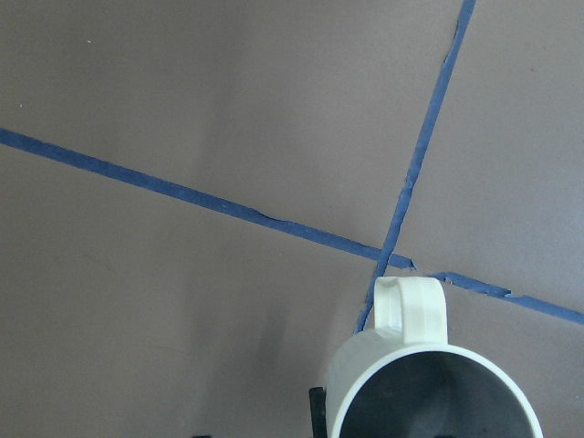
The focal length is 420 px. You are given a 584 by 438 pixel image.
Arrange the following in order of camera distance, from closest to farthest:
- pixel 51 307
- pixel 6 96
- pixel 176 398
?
pixel 6 96 → pixel 51 307 → pixel 176 398

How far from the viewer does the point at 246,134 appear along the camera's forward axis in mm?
312

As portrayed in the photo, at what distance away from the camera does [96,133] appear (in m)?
0.29

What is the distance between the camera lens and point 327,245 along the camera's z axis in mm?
333

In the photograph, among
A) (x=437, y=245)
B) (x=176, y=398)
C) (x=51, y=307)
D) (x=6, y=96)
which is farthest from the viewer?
(x=437, y=245)

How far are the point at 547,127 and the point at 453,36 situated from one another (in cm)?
11.4

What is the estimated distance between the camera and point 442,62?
33.5cm

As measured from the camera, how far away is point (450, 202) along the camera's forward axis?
350mm

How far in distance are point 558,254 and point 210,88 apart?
33.0 centimetres

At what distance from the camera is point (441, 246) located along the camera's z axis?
35.3 cm

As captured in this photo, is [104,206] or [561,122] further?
[561,122]

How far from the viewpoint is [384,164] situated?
33.5 cm

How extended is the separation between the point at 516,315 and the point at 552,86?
199 millimetres

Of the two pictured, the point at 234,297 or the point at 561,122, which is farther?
the point at 561,122

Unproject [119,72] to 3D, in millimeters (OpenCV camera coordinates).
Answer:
(-118, -102, 290)

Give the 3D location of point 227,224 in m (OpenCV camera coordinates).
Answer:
(-0.048, 0.003, 0.316)

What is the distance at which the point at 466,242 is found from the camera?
1.172ft

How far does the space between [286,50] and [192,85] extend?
7.4cm

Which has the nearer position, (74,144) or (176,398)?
(74,144)

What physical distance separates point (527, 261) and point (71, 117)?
38.1 centimetres

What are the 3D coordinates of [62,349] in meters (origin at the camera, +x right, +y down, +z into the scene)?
(-0.165, 0.092, 0.304)

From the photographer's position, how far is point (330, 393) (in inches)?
7.10

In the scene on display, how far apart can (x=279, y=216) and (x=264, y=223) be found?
13 mm
